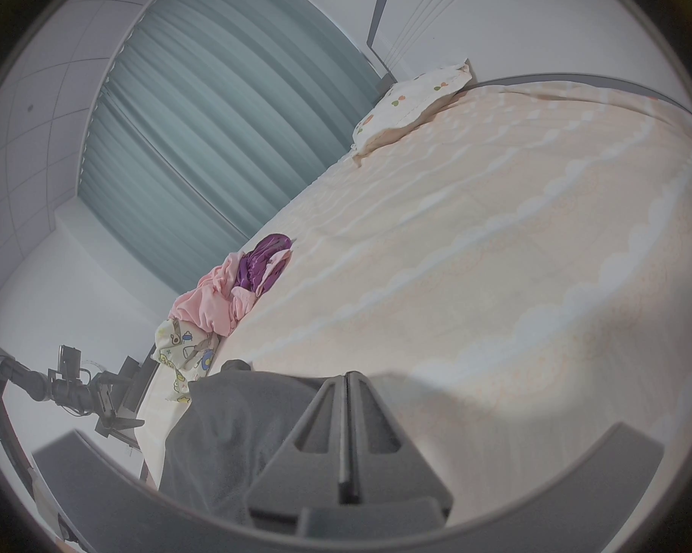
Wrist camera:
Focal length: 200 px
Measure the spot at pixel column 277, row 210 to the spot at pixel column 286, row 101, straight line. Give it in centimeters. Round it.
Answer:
87 cm.
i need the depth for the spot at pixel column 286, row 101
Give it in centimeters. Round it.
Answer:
106 cm.
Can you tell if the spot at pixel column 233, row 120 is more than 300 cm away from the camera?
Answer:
Nope.
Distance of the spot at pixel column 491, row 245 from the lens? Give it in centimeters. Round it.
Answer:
11 cm.
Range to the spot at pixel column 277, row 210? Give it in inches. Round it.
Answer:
63 in.
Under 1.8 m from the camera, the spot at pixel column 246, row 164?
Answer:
Yep.
